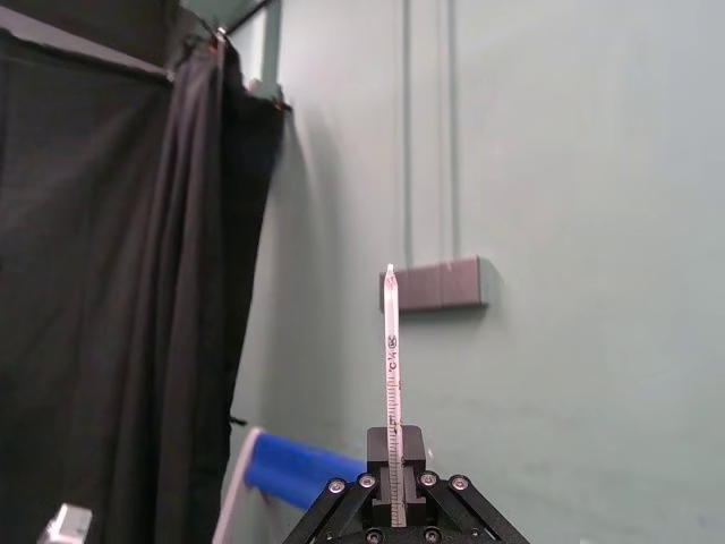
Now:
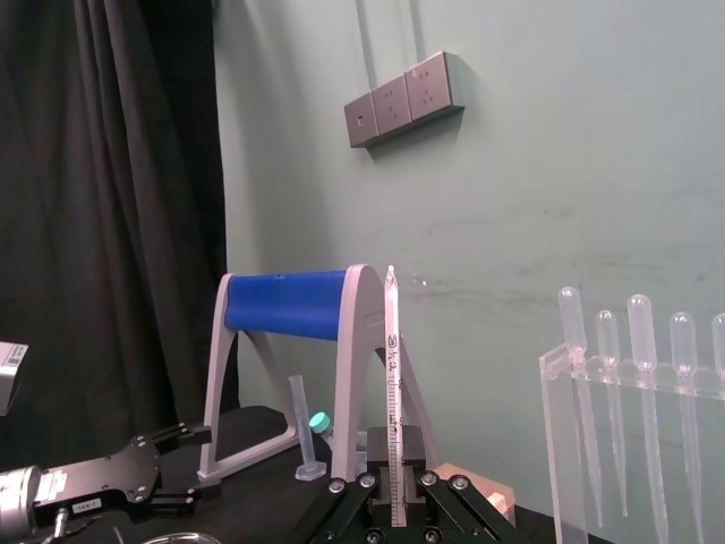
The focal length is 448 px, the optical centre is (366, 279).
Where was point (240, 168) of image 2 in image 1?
[268, 296]
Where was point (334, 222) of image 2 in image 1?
[350, 372]
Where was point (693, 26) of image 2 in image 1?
[689, 296]
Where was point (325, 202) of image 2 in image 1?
[345, 350]
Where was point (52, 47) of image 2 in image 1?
[135, 174]
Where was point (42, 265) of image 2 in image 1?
[63, 363]
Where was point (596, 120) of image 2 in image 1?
[606, 348]
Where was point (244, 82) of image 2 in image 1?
[289, 225]
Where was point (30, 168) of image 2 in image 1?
[82, 272]
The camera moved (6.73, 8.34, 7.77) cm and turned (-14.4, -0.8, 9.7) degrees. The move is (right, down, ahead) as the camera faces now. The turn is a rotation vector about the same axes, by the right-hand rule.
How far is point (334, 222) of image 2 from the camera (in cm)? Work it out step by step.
In image 1: (350, 372)
Lens distortion: small
With the camera's turn undone = (350, 372) rotated by (14.4, 0.8, -9.7) degrees = (363, 259)
Disparity in y = 259 - 222 = 37 px
Pixels from centre = 259 - 279 = -20 px
Depth = (focal length · move down - pixels from centre · move ahead) / disparity = (448 · 8.34 - (-20) · 7.77) / 37 = (3736.32 - (-155.4)) / 37 = 3891.72 / 37 = 105.2 cm
